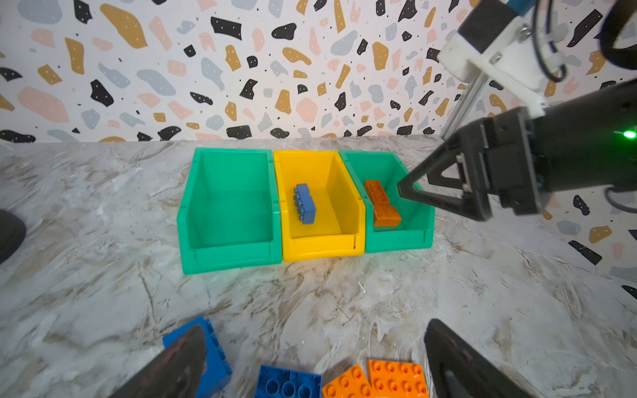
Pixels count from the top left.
**Question:** Say whether I should move up or down, in my camera's view, to point at the blue brick at (x=288, y=382).
**Answer:** Down.

**Question:** Say whether the blue lego at (x=305, y=203) is less than 200 mm from the pincer tips. Answer yes or no.
**Answer:** No.

**Question:** What's the camera's distance to the blue brick at (x=288, y=382) (millimetres)? No need to be exact.
**Answer:** About 217 mm.

**Question:** gripper has to go left to reach the blue brick at (x=288, y=382)? Answer yes or no.
**Answer:** Yes.

